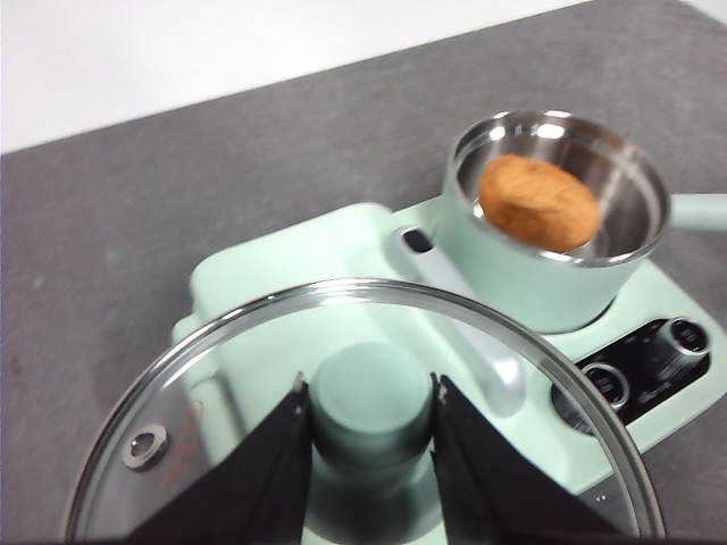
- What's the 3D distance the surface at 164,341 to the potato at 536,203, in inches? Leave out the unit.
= 12.4
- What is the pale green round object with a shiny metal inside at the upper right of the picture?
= A cooking pot
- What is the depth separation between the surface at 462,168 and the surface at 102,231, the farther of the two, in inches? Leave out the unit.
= 4.5
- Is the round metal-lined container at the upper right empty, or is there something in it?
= Something in it
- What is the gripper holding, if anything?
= The gripper is holding a clear glass lid by its green knob.
